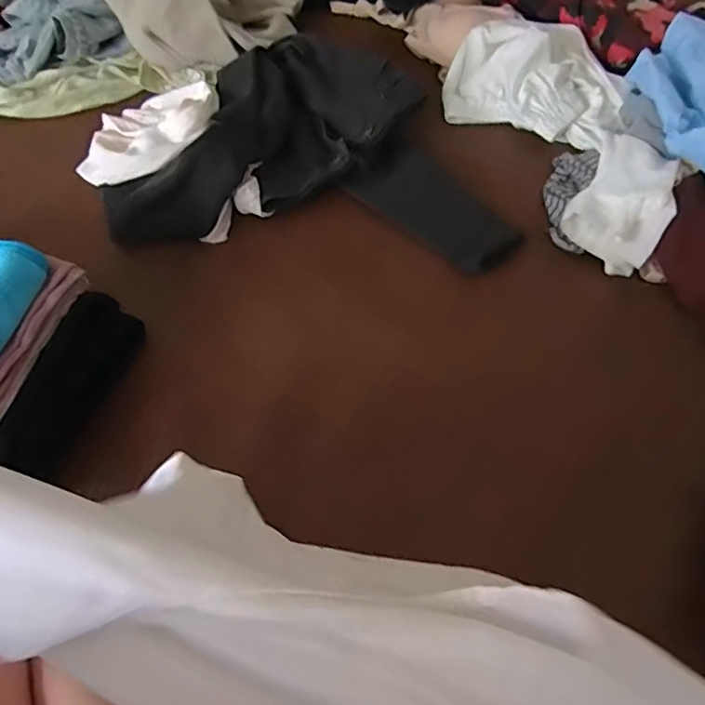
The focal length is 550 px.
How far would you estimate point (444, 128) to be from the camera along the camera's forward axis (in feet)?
2.793

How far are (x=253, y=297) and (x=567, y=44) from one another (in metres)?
0.684

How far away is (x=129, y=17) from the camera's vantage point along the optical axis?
954 millimetres

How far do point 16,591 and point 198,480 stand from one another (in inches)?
7.08

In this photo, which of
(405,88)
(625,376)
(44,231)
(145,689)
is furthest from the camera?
(44,231)

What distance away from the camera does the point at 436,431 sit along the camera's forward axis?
0.761 metres

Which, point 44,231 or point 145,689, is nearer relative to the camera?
point 145,689

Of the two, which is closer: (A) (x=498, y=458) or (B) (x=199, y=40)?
(A) (x=498, y=458)

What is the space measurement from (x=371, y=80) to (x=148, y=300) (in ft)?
1.548

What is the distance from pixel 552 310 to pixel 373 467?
12.85 inches

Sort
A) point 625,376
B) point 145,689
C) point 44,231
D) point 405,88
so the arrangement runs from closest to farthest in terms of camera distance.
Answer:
point 145,689 < point 625,376 < point 405,88 < point 44,231

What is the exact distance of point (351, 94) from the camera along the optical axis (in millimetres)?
828

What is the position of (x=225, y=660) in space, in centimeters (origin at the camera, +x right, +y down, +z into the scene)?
(-6.6, 15.9, 28.2)

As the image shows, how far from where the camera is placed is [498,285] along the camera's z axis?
2.481 ft

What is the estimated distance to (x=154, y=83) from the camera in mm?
981

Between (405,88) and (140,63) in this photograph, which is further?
(140,63)

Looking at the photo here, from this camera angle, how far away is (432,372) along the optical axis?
2.518 ft

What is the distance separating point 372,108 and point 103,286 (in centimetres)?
47.1

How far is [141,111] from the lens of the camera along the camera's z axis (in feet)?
2.787

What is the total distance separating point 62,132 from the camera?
36.56 inches

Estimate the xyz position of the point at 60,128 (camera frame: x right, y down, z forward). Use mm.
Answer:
(-496, -381, 928)

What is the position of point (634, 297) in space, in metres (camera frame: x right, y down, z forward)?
(0.370, -0.073, 0.715)

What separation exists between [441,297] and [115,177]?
1.603 ft
